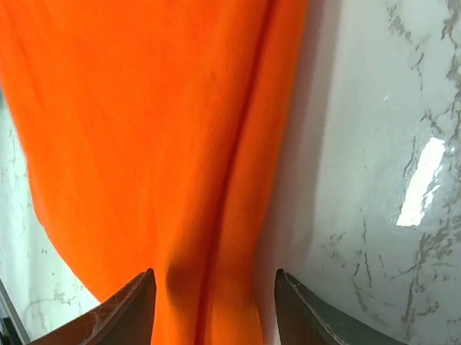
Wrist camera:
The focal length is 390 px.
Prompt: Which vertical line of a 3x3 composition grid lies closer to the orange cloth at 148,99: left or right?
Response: Left.

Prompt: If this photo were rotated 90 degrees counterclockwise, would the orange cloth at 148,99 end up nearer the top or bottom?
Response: Bottom.

